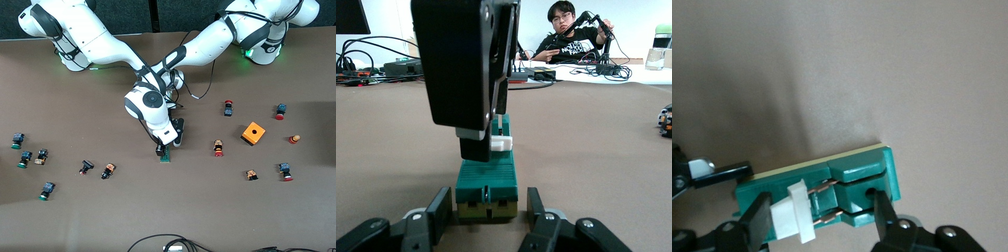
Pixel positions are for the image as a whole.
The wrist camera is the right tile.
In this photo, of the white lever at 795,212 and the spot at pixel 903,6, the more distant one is the spot at pixel 903,6.
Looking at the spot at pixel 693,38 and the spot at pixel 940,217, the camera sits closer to the spot at pixel 693,38.
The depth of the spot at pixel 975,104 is 22.1 centimetres.
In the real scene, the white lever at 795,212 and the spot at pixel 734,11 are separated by 15.6 centimetres, point to point.
